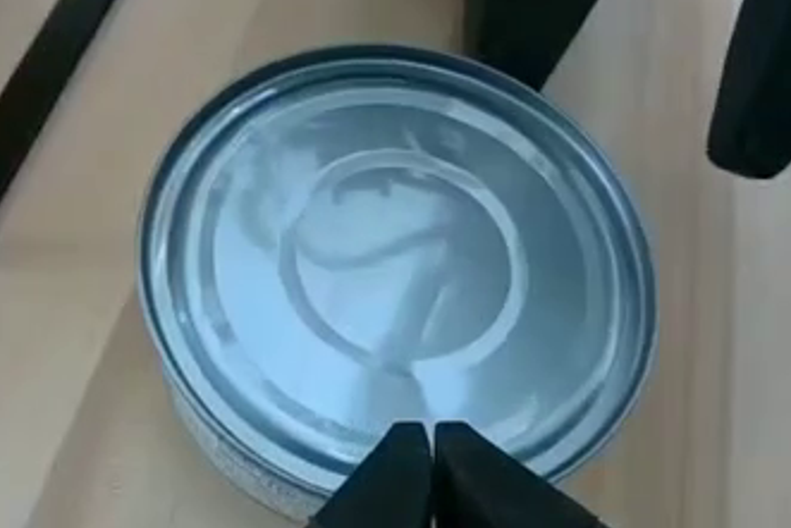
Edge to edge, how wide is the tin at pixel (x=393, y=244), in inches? ~3.0 in.
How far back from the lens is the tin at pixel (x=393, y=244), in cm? ~11.2 cm.
